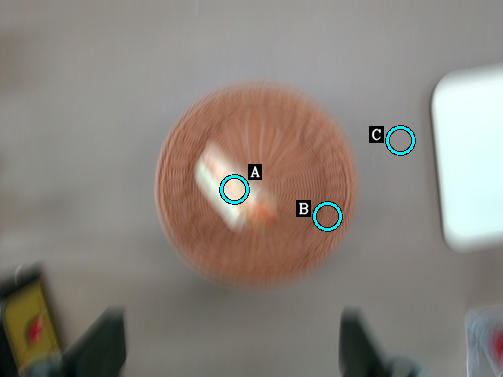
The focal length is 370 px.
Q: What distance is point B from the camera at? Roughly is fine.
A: It's roughly 0.56 meters from the lens.
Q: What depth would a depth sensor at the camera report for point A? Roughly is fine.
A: Approximately 0.48 meters.
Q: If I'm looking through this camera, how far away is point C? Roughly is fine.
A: 0.57 meters.
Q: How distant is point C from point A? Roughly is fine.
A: About 0.28 meters.
